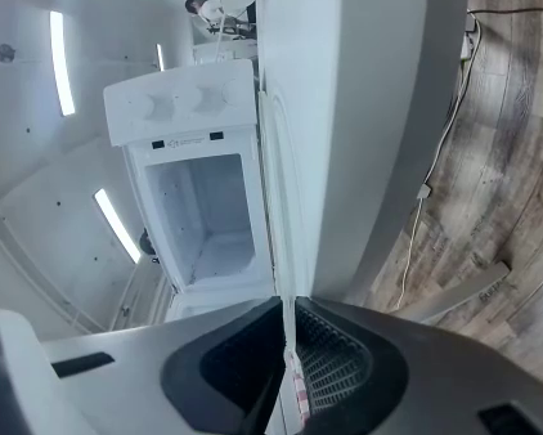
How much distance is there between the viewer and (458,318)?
0.59 m

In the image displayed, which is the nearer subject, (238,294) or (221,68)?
(221,68)

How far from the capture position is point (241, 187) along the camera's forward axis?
23.62 inches

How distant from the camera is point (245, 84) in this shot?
9.42 inches

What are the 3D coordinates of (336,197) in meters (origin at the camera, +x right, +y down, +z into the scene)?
(0.025, -0.008, 0.071)

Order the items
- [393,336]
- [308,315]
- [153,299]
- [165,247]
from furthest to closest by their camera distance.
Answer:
1. [153,299]
2. [165,247]
3. [308,315]
4. [393,336]

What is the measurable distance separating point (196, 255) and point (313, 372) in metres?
0.49

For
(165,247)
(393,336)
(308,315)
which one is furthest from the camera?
(165,247)

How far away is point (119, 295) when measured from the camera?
2.90 metres

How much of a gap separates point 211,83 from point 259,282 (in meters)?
0.39

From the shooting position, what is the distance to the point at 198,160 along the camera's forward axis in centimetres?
54.8

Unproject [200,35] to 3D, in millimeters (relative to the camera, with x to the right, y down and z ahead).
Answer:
(-1800, -4231, 3424)

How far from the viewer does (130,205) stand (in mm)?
3654

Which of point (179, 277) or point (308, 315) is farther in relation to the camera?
point (179, 277)

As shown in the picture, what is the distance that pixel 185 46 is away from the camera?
3617 mm

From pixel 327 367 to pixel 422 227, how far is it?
3.430ft

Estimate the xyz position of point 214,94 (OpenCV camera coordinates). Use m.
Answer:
(-0.084, -0.171, 0.242)

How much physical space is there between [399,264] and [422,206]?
1.404 feet

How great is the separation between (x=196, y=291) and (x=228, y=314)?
0.39 meters

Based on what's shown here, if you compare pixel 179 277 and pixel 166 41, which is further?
pixel 166 41

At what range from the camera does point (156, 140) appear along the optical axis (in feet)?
0.96

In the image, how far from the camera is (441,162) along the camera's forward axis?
63.7cm

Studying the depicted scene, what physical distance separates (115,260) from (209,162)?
368.9 cm
